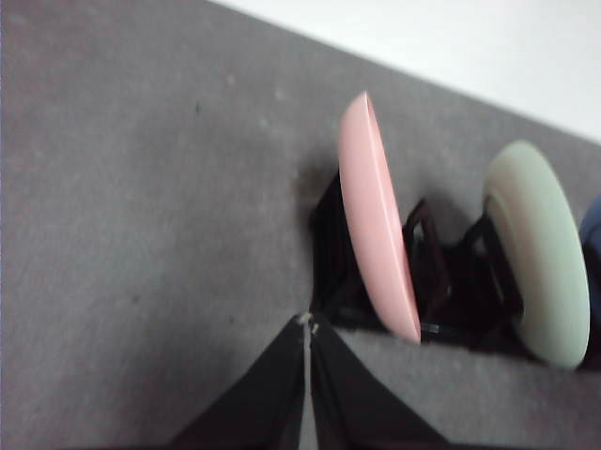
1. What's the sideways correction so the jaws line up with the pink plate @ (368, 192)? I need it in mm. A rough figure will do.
36 millimetres to the right.
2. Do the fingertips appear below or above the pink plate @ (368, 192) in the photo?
Below.
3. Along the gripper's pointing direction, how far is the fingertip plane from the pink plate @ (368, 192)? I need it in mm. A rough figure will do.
145 millimetres.
